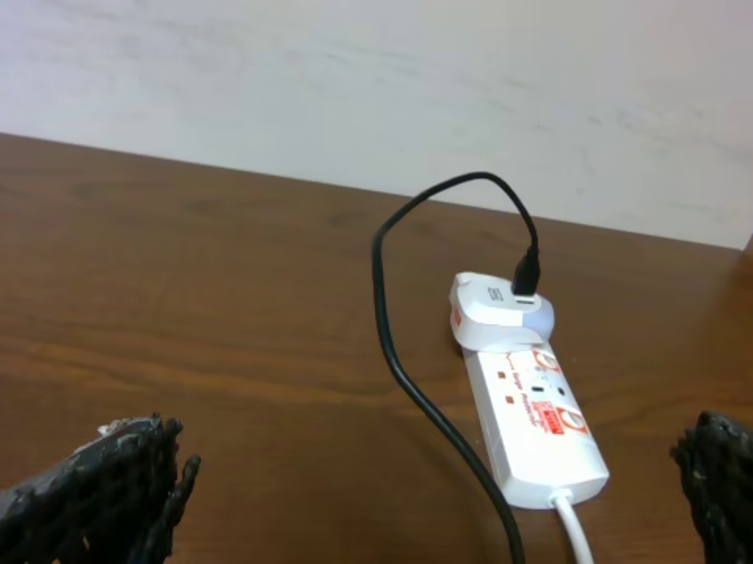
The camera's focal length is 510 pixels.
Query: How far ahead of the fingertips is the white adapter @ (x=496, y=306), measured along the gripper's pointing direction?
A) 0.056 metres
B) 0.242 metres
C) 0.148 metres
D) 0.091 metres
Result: B
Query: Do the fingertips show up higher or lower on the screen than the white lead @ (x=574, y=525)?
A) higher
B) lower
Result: A
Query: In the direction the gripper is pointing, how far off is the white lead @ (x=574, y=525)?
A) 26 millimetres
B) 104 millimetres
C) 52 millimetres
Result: B
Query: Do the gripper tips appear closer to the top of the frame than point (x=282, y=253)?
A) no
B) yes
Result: A
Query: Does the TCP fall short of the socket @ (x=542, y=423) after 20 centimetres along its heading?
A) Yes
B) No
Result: B
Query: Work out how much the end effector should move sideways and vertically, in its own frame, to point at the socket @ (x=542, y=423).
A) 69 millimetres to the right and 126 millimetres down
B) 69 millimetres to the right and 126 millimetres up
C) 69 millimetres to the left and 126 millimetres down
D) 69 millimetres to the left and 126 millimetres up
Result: A
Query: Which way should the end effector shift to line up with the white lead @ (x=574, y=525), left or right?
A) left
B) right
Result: B
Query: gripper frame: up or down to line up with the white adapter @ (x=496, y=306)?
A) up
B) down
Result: B
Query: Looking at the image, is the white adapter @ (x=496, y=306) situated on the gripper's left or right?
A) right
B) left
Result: A
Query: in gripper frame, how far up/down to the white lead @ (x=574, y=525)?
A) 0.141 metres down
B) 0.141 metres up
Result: A
